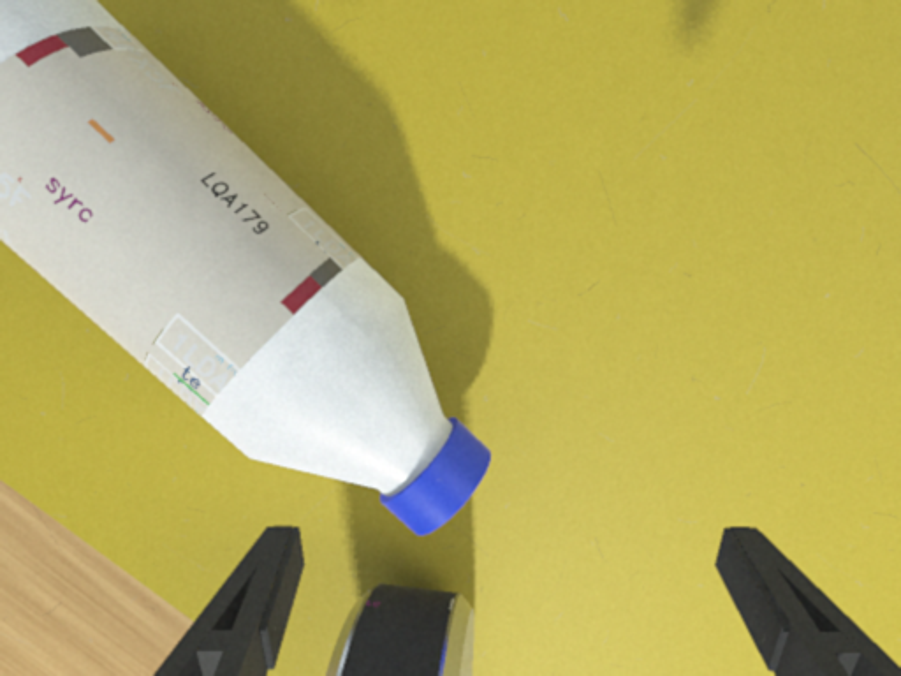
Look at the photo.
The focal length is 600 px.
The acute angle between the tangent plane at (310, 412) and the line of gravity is 62°.
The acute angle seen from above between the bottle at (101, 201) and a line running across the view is 44°.
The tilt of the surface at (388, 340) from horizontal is 68°.
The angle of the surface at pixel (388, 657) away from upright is 13°.
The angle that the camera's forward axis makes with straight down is 21°.
